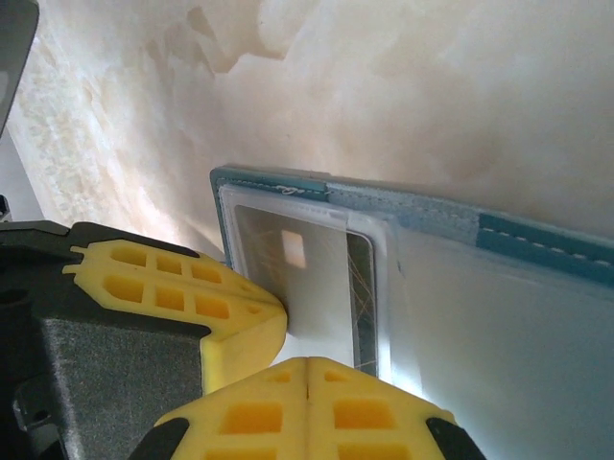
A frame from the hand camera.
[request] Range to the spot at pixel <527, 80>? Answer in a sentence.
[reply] The spot at pixel <527, 80> appears at a camera distance of 6.2 centimetres.
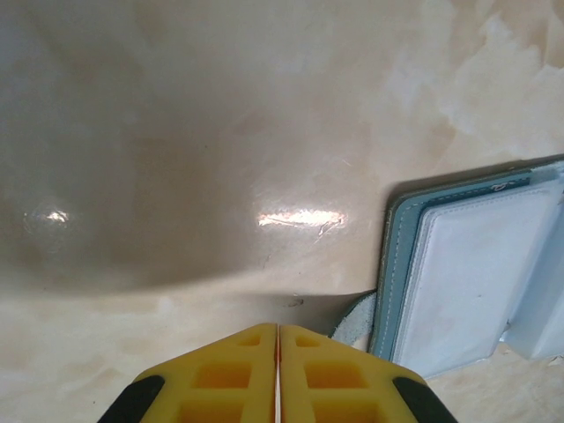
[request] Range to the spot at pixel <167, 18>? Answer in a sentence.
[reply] The spot at pixel <167, 18> appears at a camera distance of 7.0 centimetres.
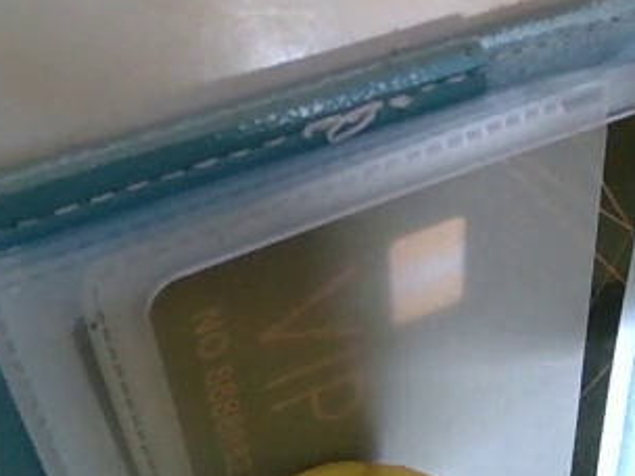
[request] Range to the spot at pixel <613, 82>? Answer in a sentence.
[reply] The spot at pixel <613, 82> appears at a camera distance of 8.1 centimetres.
